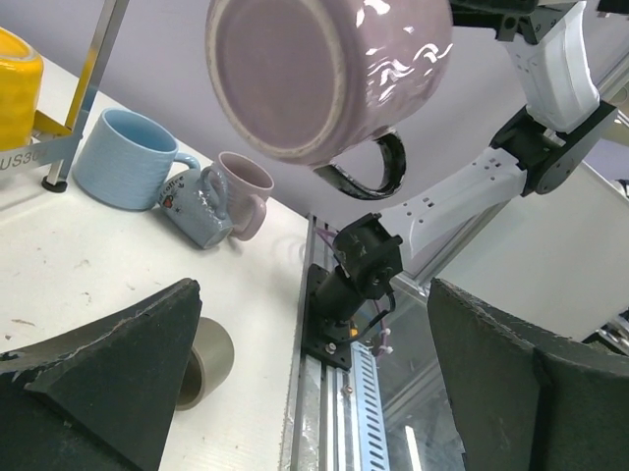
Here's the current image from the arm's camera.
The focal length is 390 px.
how far sideways is the light blue mug seen at (128, 157) from the tool tip
21.2 cm left.
which way to nudge the arm for the grey-blue mug seen at (201, 201), left or right
Left.
Approach-axis distance from fingertips to the light blue mug seen at (128, 157), please.
26.0 cm.
Measured only along the gripper's pointing direction, how far away from the fingertips is the grey-blue mug seen at (201, 201)?
25.5 cm.
